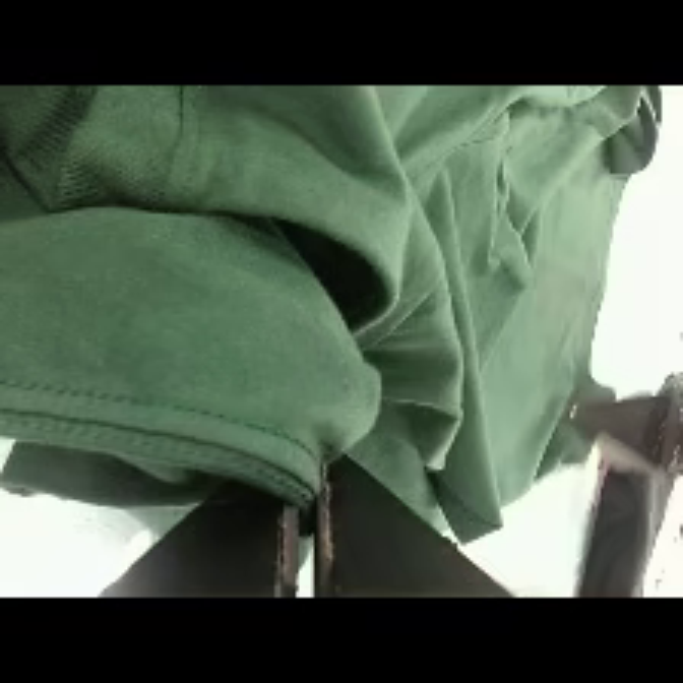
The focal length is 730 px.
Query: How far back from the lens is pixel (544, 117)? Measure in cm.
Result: 40.1 cm
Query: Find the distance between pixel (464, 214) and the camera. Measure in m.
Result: 0.330 m
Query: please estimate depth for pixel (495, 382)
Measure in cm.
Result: 41.8 cm
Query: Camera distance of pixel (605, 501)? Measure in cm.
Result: 77.2 cm
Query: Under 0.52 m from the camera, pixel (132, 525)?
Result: yes
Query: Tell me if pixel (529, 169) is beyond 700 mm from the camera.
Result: no
